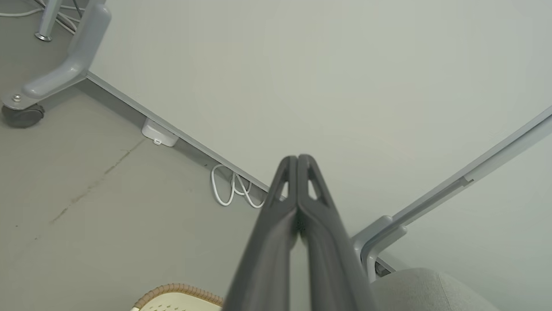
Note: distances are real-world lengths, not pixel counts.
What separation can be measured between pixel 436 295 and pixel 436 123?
41.4cm

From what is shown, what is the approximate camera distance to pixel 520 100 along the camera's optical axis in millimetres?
638

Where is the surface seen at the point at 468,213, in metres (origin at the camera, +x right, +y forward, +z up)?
(0.632, 0.859, -0.193)

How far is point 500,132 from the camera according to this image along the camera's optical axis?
693mm

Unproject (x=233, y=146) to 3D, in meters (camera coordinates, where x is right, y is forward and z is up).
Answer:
(-0.117, 0.802, 0.027)

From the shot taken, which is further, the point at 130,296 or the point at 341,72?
the point at 341,72

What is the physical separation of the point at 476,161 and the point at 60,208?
3.302 ft

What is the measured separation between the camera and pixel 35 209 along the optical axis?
0.532 m

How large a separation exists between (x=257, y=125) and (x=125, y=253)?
0.407 metres

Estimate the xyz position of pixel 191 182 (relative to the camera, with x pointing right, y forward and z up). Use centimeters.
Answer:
(-23.1, 80.3, -7.4)

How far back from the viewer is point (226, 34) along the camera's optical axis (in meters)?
0.634

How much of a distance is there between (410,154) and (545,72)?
37.8 cm

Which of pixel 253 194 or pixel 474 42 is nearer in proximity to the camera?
pixel 474 42

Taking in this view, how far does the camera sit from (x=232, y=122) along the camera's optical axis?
0.759 m

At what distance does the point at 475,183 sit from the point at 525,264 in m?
0.515

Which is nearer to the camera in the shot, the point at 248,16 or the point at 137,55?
the point at 248,16

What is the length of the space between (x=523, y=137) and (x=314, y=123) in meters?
0.582

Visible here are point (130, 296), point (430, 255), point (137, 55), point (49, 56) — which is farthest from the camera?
point (430, 255)

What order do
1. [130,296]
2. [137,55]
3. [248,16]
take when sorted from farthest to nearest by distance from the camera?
[137,55], [248,16], [130,296]

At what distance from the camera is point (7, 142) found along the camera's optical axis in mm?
574

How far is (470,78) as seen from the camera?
62.4 cm

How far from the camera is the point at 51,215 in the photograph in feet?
1.781

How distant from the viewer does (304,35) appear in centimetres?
61.6
